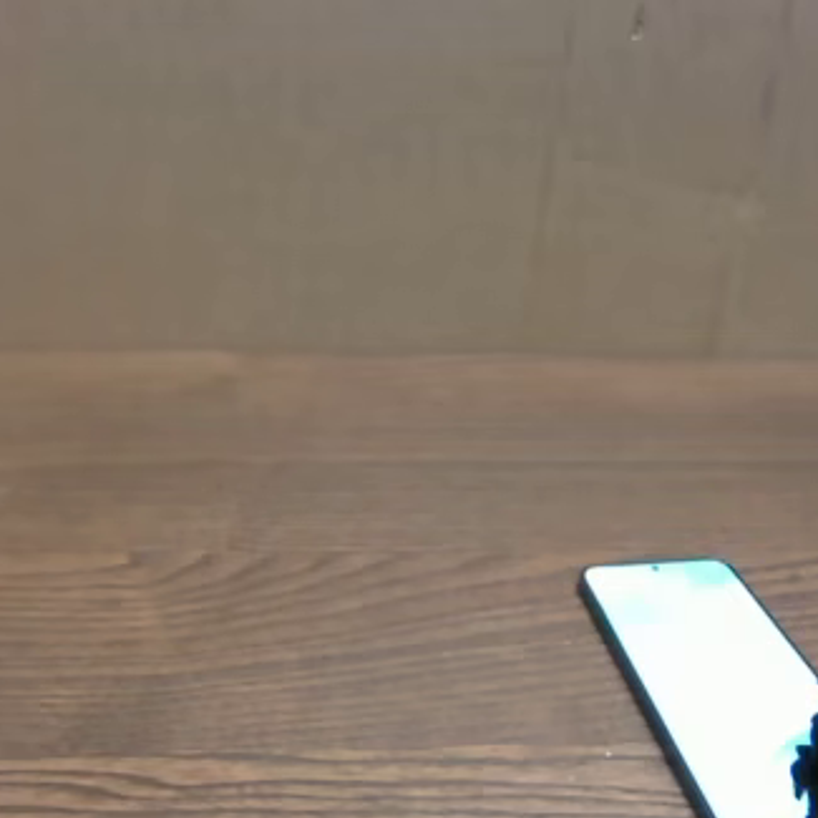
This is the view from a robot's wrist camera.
| gripper advance to level with the phone | 19 cm |
| the phone L/R | right |
